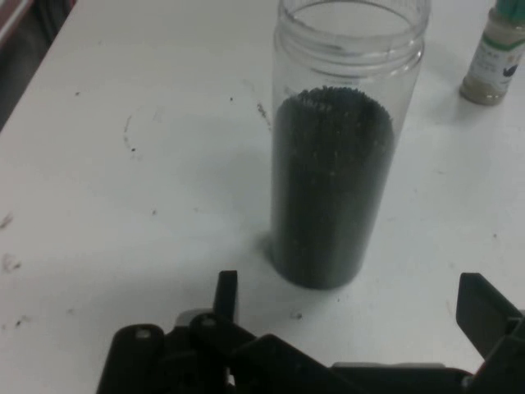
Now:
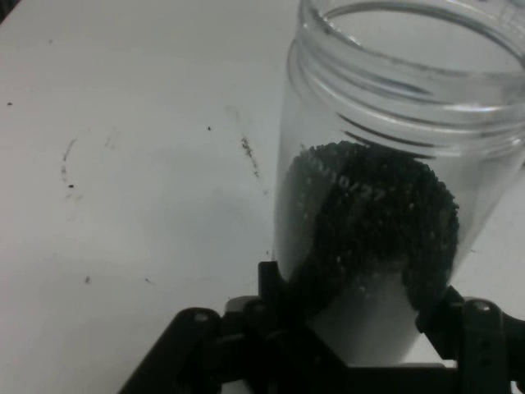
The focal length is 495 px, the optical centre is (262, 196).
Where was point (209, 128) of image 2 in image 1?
[231, 98]
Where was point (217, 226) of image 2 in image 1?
[243, 170]
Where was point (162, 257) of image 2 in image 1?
[205, 193]
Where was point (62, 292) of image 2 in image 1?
[138, 220]
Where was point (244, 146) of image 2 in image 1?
[259, 110]
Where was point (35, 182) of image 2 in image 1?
[107, 149]
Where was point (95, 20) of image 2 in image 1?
[132, 21]
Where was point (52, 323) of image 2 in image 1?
[134, 240]
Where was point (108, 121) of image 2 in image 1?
[153, 100]
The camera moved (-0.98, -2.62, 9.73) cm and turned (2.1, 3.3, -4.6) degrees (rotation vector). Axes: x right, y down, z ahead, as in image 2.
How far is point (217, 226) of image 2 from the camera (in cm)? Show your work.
In image 1: (243, 170)
Lens distortion: small
Without the rotation = (243, 170) rotated by (-2.1, -3.3, 4.6) degrees = (216, 185)
Parallax in y = 185 − 226 = -41 px
Pixels from centre = 185 − 196 = -11 px
Depth = (focal length × move down − pixels from centre × move ahead) / parallax = (495 × (-2.62) − (-11) × 9.73) / (-41) = (-1296.9 − (-107.03)) / (-41) = -1189.87 / (-41) = 29.0 cm
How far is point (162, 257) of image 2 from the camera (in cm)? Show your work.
In image 1: (205, 193)
Lens distortion: small
Without the rotation = (205, 193) rotated by (-2.1, -3.3, 4.6) degrees = (176, 205)
Parallax in y = 205 − 257 = -52 px
Pixels from centre = 205 − 196 = 9 px
Depth = (focal length × move down − pixels from centre × move ahead) / parallax = (495 × (-2.62) − 9 × 9.73) / (-52) = (-1296.9 − 87.57) / (-52) = -1384.47 / (-52) = 26.6 cm
